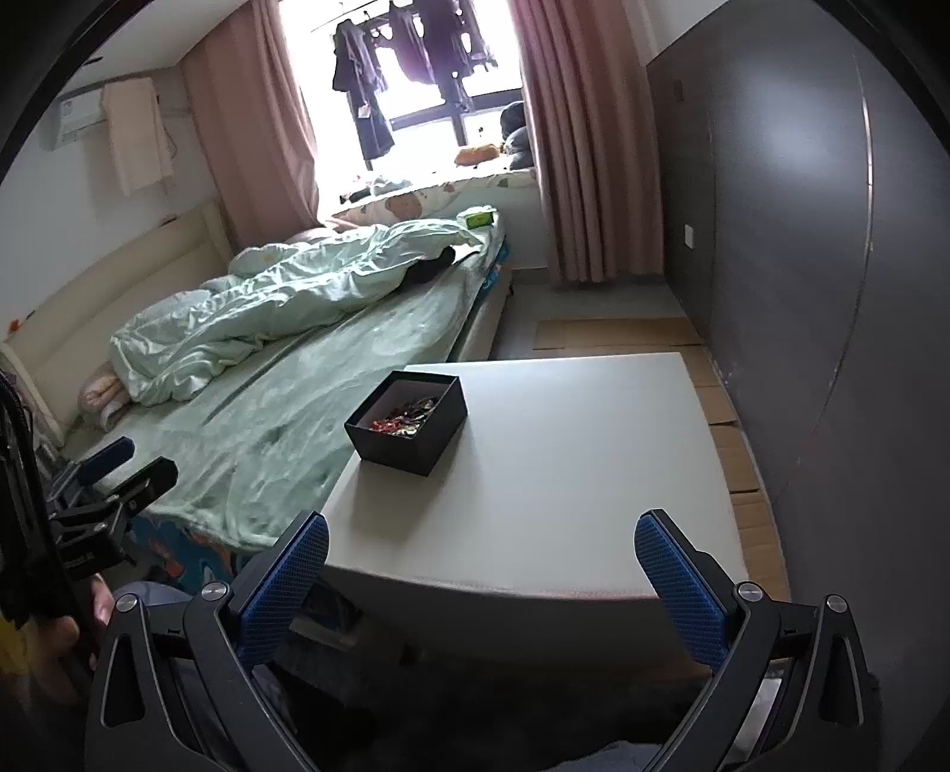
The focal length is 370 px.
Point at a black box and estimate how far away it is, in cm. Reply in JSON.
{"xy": [414, 454], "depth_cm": 38.1}
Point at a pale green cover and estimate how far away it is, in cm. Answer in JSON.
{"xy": [262, 449], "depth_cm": 50.1}
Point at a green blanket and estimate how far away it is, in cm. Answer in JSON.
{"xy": [278, 290], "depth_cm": 93.4}
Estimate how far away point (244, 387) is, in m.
0.690
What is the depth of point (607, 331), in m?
1.397
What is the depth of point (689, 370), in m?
1.106
